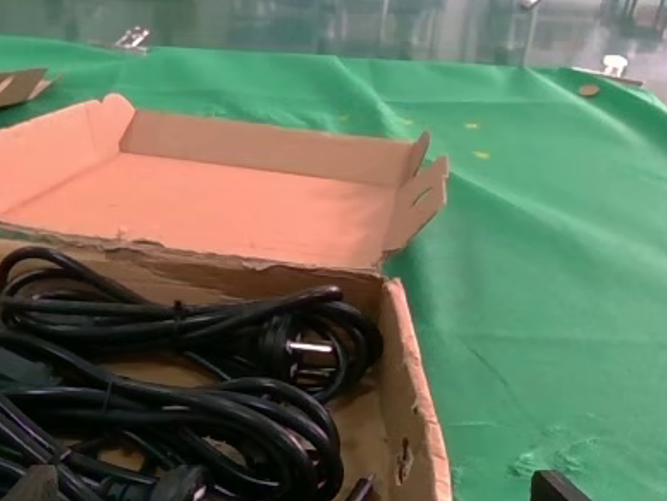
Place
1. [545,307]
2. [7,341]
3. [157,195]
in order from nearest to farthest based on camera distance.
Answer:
[7,341], [545,307], [157,195]

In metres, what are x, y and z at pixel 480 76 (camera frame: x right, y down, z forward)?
(0.165, -0.197, 0.769)

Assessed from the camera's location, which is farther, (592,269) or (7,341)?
(592,269)

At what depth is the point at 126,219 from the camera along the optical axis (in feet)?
1.546

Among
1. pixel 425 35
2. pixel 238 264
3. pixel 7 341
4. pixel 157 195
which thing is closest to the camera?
pixel 7 341

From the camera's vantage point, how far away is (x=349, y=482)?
1.023ft

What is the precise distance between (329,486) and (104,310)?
142 mm

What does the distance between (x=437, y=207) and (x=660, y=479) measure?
17.2 cm

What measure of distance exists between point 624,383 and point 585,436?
5.2cm

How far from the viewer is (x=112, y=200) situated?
0.493 metres

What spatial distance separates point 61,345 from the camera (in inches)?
13.27

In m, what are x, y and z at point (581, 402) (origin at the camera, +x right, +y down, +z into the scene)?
(0.129, 0.079, 0.370)

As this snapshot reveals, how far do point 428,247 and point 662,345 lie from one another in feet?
0.507

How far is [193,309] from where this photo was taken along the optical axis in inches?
13.58

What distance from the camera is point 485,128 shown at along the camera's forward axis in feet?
2.162

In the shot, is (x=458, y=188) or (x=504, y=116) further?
(x=504, y=116)

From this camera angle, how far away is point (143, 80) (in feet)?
2.375

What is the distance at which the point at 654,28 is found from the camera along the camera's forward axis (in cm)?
310.8

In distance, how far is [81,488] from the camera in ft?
0.854

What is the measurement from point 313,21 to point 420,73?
2.289 meters

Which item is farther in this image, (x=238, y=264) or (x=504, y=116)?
(x=504, y=116)

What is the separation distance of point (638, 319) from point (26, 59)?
0.715m

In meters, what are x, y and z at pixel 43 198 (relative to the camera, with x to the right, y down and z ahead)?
(-0.209, -0.037, 0.469)
